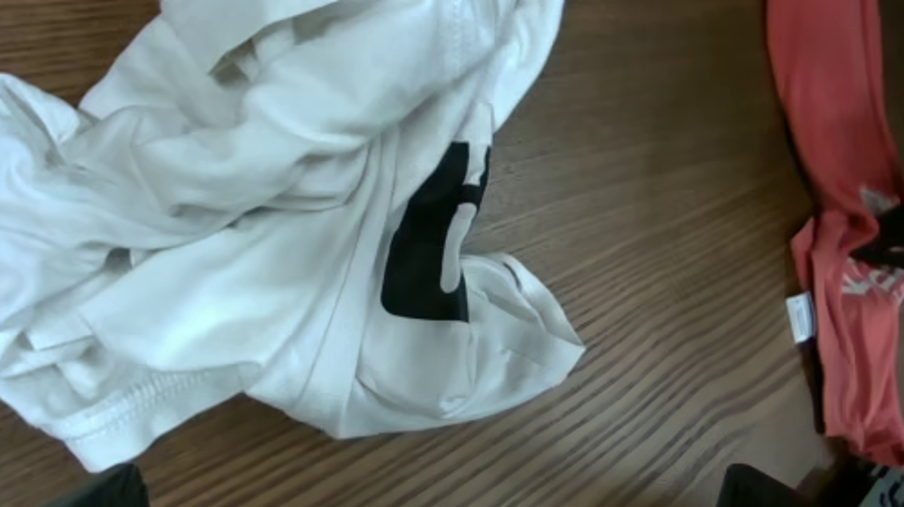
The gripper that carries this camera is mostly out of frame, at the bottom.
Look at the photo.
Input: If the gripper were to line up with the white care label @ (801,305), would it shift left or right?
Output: right
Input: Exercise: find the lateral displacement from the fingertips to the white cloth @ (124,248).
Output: 9.4 cm left
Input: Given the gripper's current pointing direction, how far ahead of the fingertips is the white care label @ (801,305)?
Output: approximately 30.3 cm
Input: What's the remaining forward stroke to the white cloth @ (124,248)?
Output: approximately 9.2 cm
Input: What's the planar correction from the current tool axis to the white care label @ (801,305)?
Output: 26.3 cm right and 12.6 cm down
